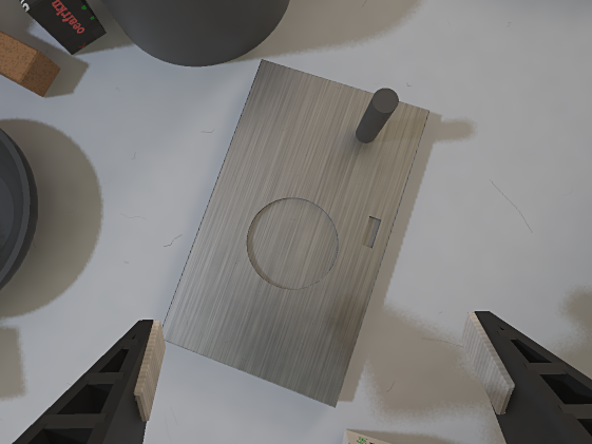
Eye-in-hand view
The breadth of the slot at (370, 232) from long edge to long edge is 0.2 inches.
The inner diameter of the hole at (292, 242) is 1.5 inches.
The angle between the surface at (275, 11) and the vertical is 1°.
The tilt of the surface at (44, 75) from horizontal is 90°.
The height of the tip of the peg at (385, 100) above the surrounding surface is 1.6 inches.
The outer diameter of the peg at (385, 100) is 0.4 inches.
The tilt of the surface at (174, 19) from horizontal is 90°.
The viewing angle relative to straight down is 5°.
